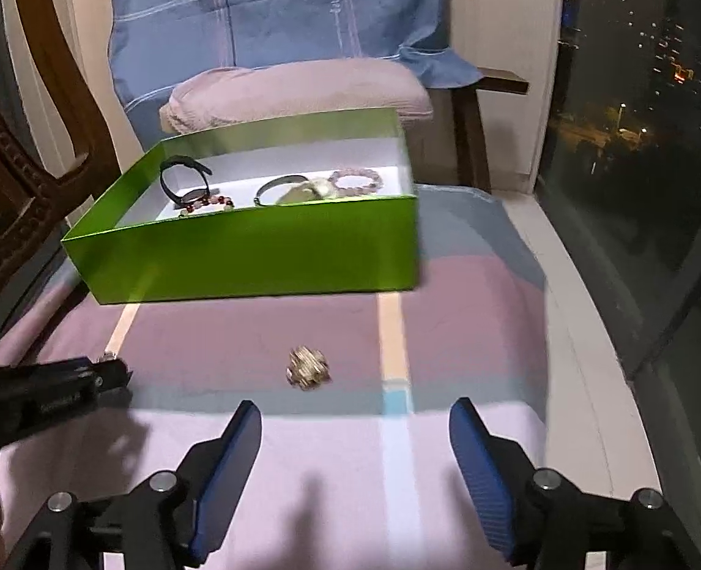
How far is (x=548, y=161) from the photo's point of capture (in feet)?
3.60

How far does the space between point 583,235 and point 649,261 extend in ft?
0.98

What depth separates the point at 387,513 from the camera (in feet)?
0.50

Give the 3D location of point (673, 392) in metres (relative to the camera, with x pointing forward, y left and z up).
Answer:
(0.498, -0.617, -0.191)

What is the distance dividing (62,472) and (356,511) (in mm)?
189

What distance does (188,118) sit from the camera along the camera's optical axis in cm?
44.5

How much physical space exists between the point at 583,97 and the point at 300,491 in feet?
3.77

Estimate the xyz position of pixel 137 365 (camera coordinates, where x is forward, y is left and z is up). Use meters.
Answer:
(0.229, 0.150, -0.054)

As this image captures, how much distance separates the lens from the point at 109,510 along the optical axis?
6.1cm

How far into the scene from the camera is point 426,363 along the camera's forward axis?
213 mm

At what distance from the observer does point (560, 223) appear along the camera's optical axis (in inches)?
40.85

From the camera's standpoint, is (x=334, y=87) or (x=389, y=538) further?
(x=334, y=87)

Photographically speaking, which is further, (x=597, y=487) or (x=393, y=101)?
(x=597, y=487)

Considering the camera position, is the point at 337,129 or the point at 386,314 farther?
the point at 337,129

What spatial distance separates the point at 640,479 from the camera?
47.6 centimetres

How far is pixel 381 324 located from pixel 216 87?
49.9cm

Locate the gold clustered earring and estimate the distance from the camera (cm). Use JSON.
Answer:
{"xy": [308, 368], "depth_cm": 20.8}

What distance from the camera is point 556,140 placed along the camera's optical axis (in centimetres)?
102.7
